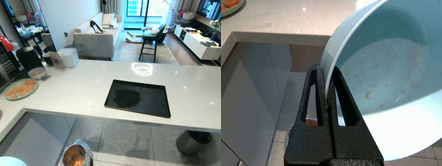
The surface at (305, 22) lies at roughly 20.9 in from the camera.
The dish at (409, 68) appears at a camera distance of 8.6 in.
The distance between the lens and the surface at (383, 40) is 7.8 in.
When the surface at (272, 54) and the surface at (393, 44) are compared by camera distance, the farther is the surface at (272, 54).
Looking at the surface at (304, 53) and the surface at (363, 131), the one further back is the surface at (304, 53).
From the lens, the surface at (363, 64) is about 8.0 in away.
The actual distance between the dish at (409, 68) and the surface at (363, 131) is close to 6.1 in.
